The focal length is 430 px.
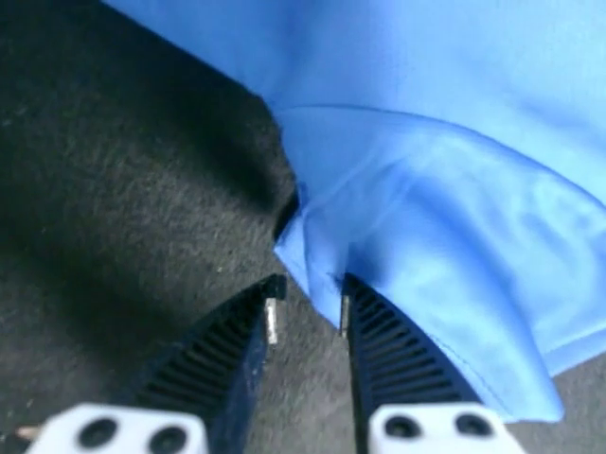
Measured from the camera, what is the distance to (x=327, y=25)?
11.9cm

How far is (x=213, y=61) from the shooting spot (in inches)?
5.05

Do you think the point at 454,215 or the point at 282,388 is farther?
the point at 282,388

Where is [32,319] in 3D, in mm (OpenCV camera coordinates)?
(-100, 37, 162)

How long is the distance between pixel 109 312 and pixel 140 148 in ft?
0.213

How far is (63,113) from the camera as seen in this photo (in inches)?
5.29

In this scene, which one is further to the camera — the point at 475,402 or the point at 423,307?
the point at 423,307

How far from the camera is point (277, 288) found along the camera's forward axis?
12.4 cm

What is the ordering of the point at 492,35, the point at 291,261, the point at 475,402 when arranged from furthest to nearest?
the point at 291,261 > the point at 492,35 > the point at 475,402

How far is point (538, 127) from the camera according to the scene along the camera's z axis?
0.126 metres

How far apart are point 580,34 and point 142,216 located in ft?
0.473

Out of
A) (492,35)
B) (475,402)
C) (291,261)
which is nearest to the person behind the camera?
(475,402)

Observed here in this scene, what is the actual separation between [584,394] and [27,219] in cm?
22.3

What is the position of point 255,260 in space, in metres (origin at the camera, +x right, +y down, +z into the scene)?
(-0.016, 0.014, 0.154)

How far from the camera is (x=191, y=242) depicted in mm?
151

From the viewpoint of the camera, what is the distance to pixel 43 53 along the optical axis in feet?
0.420

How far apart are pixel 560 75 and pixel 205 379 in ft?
0.412

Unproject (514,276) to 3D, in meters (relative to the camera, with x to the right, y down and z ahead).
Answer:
(0.069, 0.018, 0.139)

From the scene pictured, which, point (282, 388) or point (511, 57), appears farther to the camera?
point (282, 388)

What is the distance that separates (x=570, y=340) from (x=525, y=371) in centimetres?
3.3

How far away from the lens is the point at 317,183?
0.431 feet

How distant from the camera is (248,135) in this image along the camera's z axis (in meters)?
0.137

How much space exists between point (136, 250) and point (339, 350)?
8.4 cm
